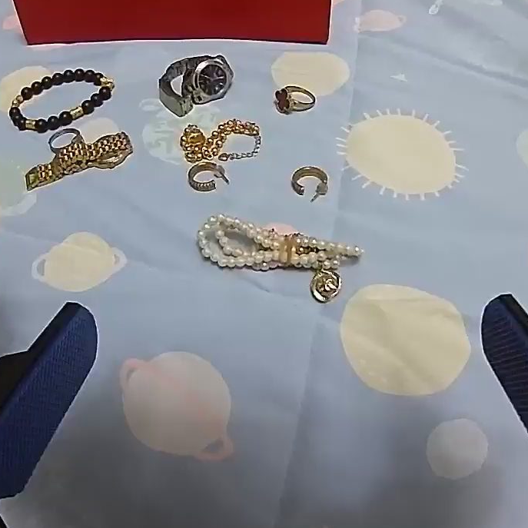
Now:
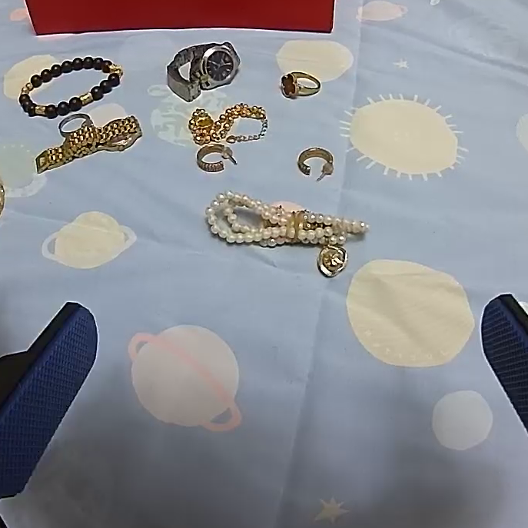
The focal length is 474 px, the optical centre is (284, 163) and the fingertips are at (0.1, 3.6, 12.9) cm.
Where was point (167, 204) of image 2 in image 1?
[159, 225]
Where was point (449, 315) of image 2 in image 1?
[446, 342]
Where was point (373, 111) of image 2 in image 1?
[370, 127]
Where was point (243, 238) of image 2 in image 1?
[235, 262]
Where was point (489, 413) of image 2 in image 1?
[484, 441]
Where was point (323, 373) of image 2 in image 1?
[317, 402]
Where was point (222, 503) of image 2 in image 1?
out of view
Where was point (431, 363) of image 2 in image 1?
[427, 391]
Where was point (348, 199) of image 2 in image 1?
[343, 221]
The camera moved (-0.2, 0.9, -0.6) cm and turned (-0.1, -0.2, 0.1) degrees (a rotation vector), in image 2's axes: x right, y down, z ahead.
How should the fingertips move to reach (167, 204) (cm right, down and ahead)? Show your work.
In image 1: (159, 225)
Lens distortion: too large to triangulate
Estimated depth ≈ 22.3 cm
Right of the camera = (x - centre x) * depth / focal length = (167 - 284) * 22.3 / 474 = -5.5 cm
Down from the camera = (y - centre y) * depth / focal length = (204 - 163) * 22.3 / 474 = 1.9 cm
Offset = (right, down, depth) - fingertips = (-5.5, 1.9, 22.3) - (0.1, 3.6, 12.9) = (-5.6, -1.7, 9.4) cm
Between the fingers? no
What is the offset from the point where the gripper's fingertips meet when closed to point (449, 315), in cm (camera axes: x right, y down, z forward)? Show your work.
In image 1: (446, 342)
Lens distortion: too large to triangulate
Estimated depth ≈ 18.1 cm
Right of the camera ≈ 6.8 cm
Down from the camera ≈ 6.3 cm
Offset = (right, down, depth) - fingertips = (6.8, 6.3, 18.1) - (0.1, 3.6, 12.9) = (6.7, 2.7, 5.2) cm
Between the fingers? no
